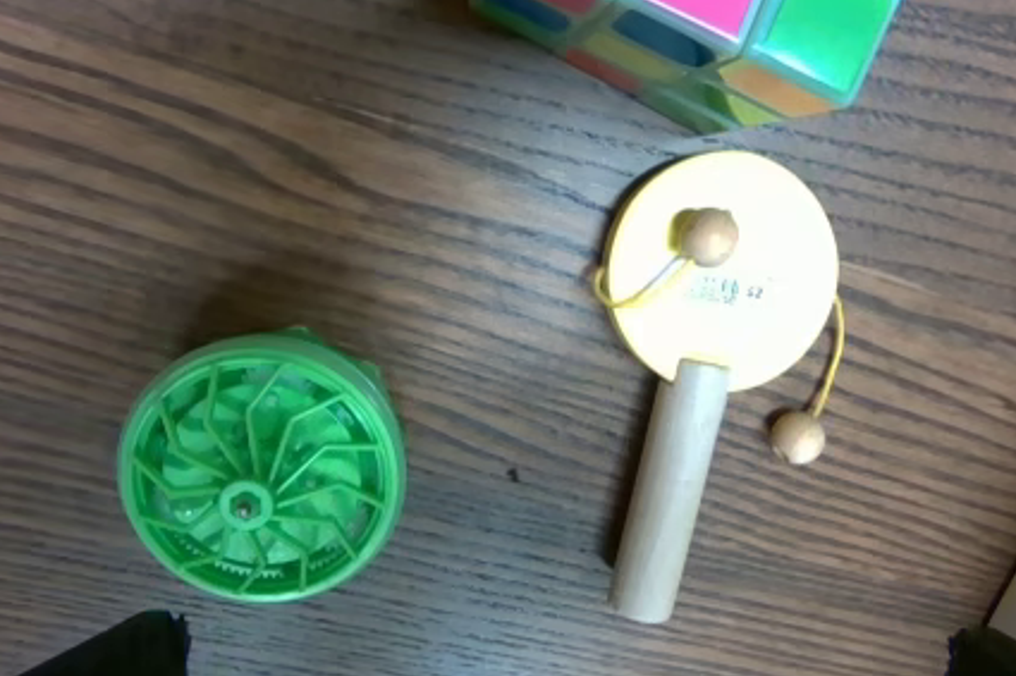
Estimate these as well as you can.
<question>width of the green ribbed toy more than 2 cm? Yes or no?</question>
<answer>yes</answer>
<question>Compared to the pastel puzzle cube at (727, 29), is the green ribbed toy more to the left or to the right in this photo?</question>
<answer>left</answer>
